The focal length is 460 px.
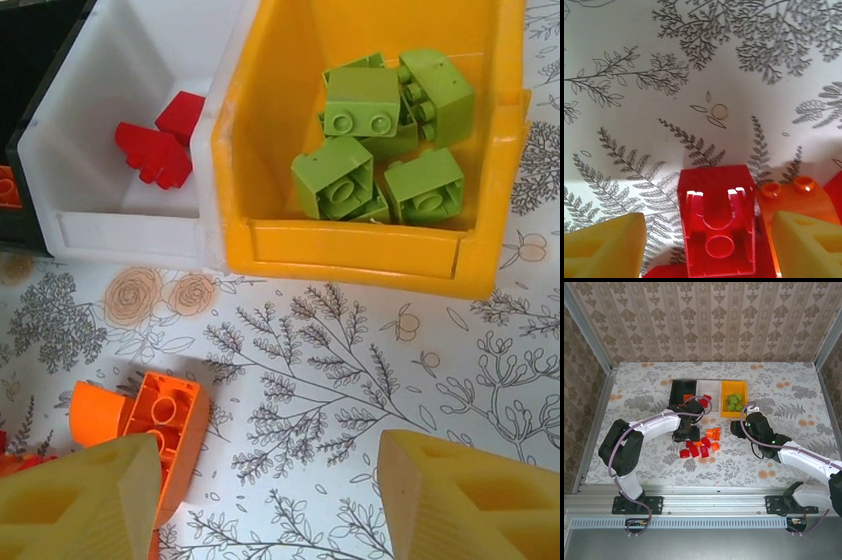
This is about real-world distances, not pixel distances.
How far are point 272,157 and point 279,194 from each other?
20 mm

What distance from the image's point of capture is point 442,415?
19.8cm

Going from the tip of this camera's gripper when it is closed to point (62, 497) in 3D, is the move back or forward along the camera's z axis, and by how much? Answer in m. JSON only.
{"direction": "back", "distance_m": 0.023}

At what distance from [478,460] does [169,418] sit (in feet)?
0.560

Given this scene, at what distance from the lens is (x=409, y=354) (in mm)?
213

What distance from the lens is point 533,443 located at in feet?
0.603

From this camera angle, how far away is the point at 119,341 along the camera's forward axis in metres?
0.263

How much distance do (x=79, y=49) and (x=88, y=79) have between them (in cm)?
1.7

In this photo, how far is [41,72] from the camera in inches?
13.97

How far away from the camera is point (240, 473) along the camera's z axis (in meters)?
0.212

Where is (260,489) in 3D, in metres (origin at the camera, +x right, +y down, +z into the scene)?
(-0.009, 0.095, 0.206)

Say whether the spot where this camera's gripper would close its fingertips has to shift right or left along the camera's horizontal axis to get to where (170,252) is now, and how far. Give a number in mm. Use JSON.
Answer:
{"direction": "left", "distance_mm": 54}

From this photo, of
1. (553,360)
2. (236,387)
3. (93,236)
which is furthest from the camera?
(93,236)

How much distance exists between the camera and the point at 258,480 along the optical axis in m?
0.208

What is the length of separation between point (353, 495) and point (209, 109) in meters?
0.182

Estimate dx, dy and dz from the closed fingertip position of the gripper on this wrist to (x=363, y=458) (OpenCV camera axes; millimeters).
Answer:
(39, 42, 106)

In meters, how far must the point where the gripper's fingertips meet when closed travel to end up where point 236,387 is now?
0.140

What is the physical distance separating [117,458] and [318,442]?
0.472ft

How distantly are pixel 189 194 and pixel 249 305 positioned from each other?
0.092m

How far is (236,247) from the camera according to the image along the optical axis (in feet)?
0.706

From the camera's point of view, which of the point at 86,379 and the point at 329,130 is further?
the point at 86,379

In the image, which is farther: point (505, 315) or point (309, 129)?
point (309, 129)

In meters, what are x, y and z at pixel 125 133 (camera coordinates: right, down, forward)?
(-0.099, -0.094, 0.286)

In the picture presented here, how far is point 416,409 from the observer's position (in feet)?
0.663

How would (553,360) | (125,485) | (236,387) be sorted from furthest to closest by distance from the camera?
(236,387)
(553,360)
(125,485)

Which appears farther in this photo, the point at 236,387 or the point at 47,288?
the point at 47,288

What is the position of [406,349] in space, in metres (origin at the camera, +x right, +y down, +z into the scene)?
(0.059, 0.032, 0.214)
